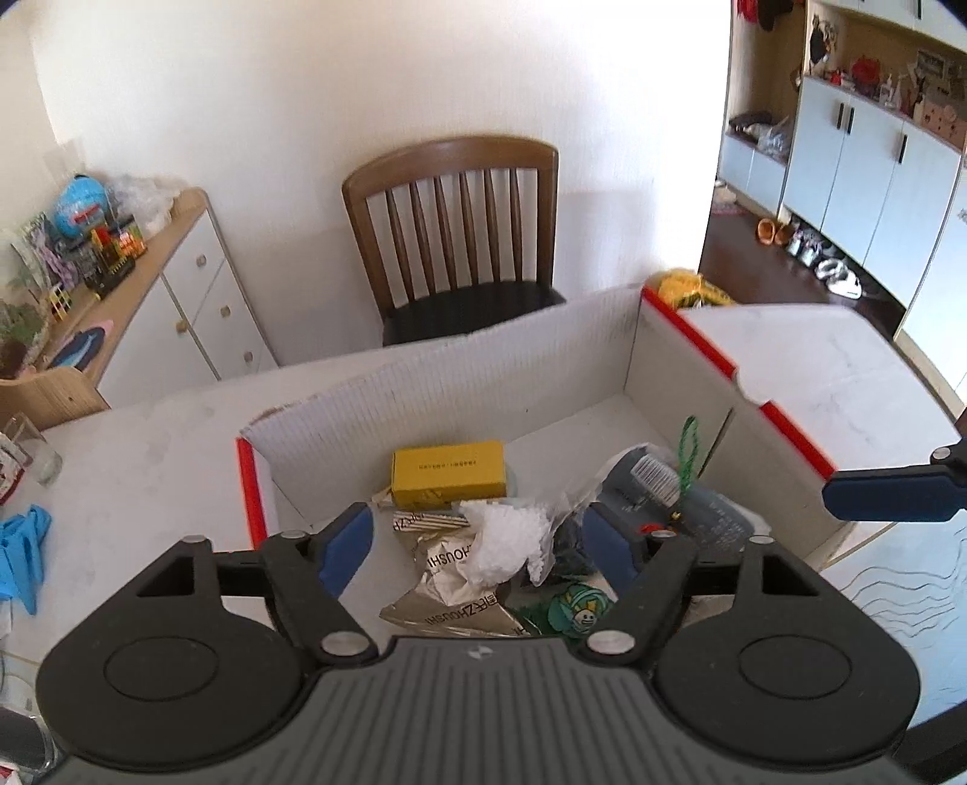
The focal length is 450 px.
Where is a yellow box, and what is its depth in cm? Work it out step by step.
Location: (446, 475)
Endpoints: (390, 482), (506, 472)
Size in the image = √((506 - 390)² + (482 - 472)²) = 116 px
Physical size ≈ 7.2 cm
Depth = focal length · physical size / size in the image = 450 · 7.2 / 116 = 27.9 cm
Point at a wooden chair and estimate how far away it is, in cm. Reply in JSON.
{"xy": [453, 314], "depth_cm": 99.2}
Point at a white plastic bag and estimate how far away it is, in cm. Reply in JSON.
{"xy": [507, 538], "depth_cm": 23.3}
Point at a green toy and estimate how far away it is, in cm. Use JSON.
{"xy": [577, 610], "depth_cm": 22.3}
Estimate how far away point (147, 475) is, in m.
0.349
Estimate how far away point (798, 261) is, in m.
1.881
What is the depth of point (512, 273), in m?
1.063
